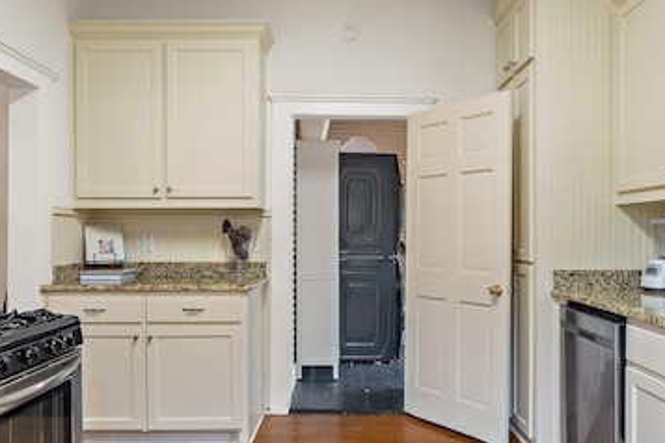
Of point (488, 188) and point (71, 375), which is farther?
point (488, 188)

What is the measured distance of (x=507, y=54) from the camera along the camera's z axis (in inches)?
134

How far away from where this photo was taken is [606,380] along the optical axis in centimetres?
232

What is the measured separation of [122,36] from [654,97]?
287 cm

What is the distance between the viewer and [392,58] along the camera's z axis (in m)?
3.67

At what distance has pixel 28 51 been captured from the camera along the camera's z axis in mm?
2921

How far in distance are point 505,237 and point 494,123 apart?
62 centimetres

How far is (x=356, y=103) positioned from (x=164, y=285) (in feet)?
5.39

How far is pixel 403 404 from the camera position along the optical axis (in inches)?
149

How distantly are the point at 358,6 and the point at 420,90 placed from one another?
2.18 feet

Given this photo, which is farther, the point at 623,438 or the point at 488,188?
the point at 488,188

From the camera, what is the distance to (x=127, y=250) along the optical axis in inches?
143

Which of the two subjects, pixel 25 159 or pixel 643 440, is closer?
pixel 643 440

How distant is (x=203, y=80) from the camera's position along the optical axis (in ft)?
11.1

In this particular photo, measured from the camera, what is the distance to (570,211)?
9.49ft

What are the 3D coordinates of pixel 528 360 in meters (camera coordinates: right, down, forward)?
(1.07, 0.76, 3.03)

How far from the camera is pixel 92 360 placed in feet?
10.1

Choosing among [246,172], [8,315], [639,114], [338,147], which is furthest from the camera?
[338,147]

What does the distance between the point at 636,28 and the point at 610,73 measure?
28 cm

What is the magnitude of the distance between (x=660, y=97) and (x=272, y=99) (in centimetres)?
221

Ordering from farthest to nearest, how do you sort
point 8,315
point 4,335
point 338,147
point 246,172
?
point 338,147, point 246,172, point 8,315, point 4,335

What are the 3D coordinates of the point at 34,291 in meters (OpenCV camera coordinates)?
(-1.57, 0.37, 3.03)

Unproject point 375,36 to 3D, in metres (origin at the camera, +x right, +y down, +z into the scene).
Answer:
(0.28, -1.19, 3.66)
